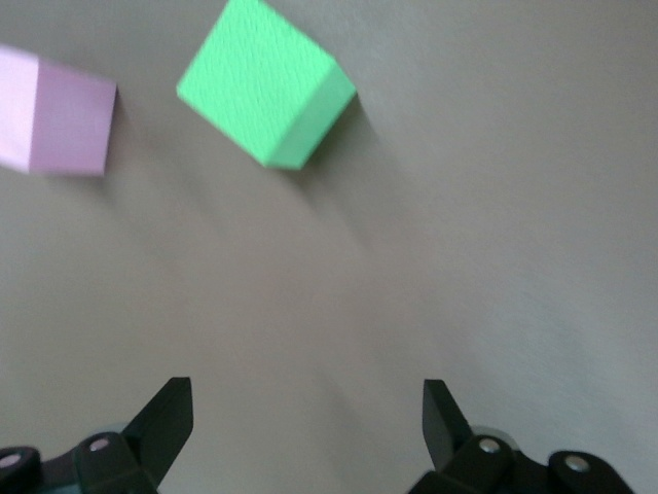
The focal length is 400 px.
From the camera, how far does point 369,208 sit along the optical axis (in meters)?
0.252

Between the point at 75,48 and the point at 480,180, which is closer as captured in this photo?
the point at 480,180

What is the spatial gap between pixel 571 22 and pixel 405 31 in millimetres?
88

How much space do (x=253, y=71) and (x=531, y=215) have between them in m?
0.174

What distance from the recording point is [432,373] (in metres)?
0.261

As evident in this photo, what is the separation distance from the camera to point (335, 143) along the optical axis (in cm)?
25.0

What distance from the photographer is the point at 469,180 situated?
238 millimetres

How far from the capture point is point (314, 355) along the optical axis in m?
0.276

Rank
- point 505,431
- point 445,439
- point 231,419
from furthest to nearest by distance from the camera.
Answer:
point 231,419, point 505,431, point 445,439

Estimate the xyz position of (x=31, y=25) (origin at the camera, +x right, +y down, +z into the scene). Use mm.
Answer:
(-211, -158, 278)

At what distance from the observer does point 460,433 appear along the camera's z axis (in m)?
0.115

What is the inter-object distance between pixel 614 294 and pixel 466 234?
0.092m

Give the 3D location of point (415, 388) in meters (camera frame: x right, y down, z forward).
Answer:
(0.056, 0.091, 0.265)

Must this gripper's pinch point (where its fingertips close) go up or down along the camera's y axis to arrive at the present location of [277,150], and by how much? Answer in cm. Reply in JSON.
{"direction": "up", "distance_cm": 11.3}

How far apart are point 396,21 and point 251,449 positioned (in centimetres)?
30.9

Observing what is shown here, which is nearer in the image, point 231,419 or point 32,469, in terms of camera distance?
point 32,469

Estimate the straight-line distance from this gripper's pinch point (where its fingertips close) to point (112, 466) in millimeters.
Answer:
83

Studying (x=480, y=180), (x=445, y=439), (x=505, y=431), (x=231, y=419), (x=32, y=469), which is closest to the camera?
(x=32, y=469)

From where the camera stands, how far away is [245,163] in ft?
0.867

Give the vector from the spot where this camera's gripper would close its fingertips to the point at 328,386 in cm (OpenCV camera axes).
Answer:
(0.8, 3.2, 11.4)

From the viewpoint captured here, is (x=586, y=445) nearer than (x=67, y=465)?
No

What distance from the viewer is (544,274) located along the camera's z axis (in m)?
0.238

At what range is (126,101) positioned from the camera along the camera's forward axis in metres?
0.274

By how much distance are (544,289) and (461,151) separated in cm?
9.7

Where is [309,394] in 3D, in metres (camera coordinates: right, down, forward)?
(-0.016, 0.101, 0.282)

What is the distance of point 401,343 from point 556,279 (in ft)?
0.335

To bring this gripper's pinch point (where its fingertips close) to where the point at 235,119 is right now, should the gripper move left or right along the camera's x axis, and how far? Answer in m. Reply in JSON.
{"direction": "left", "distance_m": 0.038}
